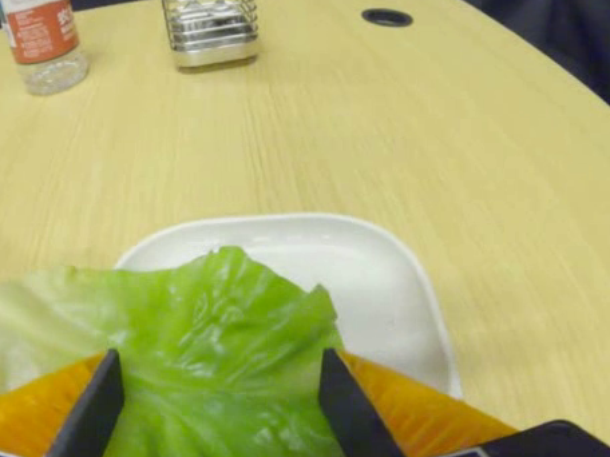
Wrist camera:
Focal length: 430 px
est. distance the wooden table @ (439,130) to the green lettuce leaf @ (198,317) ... 22.4 cm
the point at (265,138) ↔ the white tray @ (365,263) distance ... 12.5 cm
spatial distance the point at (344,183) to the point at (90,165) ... 16.0 cm
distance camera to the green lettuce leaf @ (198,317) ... 15.2 cm
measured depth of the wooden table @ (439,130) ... 28.9 cm
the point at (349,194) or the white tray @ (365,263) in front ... the white tray @ (365,263)
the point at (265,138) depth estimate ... 27.3 cm
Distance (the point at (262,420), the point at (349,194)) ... 14.9 cm
